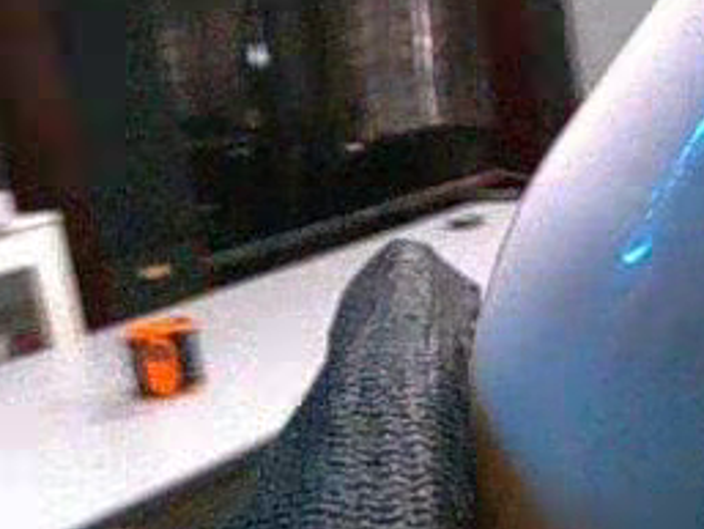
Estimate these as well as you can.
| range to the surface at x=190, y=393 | 118.1 centimetres. |
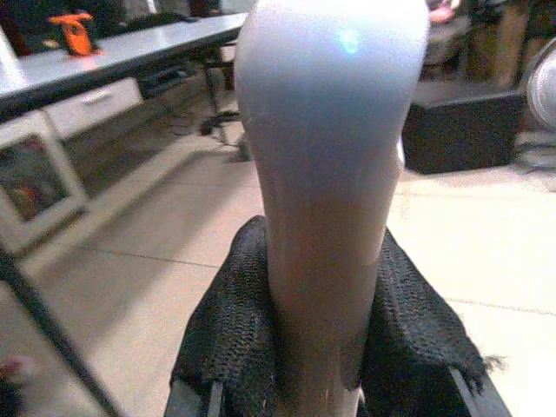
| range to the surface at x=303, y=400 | 6.9 centimetres. |
